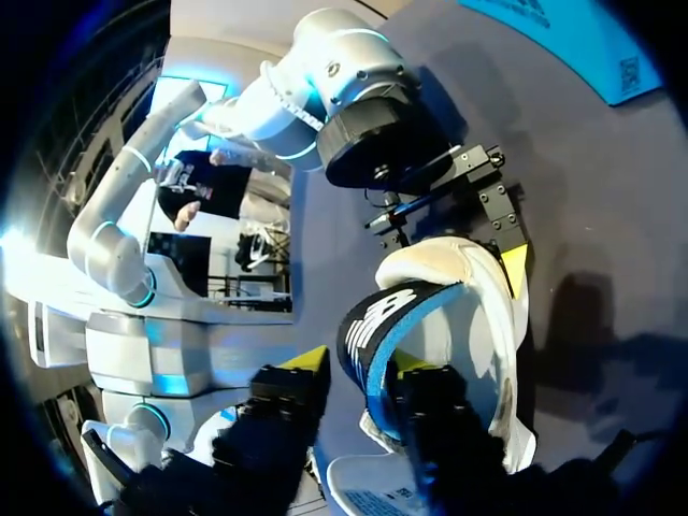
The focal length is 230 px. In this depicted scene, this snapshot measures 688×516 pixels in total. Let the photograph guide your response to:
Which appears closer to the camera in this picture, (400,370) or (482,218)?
(400,370)

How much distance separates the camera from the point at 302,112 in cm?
19.4

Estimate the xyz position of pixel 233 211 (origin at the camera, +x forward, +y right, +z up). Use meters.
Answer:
(1.326, -0.837, 0.357)

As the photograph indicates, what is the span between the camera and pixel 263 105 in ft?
0.63

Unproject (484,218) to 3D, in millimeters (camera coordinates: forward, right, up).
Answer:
(187, 118, 43)

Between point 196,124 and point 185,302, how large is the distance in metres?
0.49

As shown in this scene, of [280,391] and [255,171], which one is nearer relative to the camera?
[280,391]

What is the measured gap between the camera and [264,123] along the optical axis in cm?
20.3

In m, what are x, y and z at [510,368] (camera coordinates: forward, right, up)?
(0.091, 0.080, -0.055)

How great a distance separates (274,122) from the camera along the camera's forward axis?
20.4 centimetres

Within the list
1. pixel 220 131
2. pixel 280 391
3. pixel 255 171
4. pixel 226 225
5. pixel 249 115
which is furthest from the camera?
pixel 226 225

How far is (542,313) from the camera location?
136 millimetres

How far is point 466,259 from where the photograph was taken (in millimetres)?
112

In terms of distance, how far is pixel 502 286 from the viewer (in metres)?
0.11

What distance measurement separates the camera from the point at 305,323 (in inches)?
17.56

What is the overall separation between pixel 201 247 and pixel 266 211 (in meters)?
1.39

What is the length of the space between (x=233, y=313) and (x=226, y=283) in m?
1.96

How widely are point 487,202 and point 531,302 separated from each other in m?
0.09

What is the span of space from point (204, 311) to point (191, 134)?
0.53 metres

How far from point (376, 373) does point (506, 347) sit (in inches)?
2.87

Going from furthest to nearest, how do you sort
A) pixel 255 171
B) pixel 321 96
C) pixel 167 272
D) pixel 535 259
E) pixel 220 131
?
pixel 255 171 → pixel 167 272 → pixel 220 131 → pixel 321 96 → pixel 535 259

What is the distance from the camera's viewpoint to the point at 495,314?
0.10 meters

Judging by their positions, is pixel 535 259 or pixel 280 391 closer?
pixel 280 391
